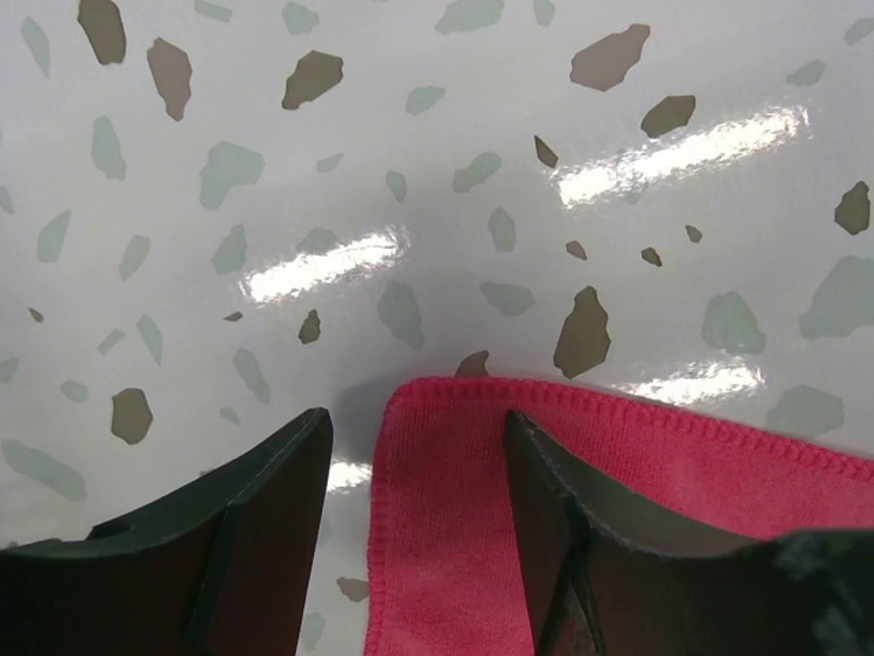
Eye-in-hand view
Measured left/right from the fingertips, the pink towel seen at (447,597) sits 0.8 cm to the right.
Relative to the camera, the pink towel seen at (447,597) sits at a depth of 16.5 cm.
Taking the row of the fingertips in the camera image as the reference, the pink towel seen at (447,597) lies below it.
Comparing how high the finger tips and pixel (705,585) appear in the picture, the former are higher.
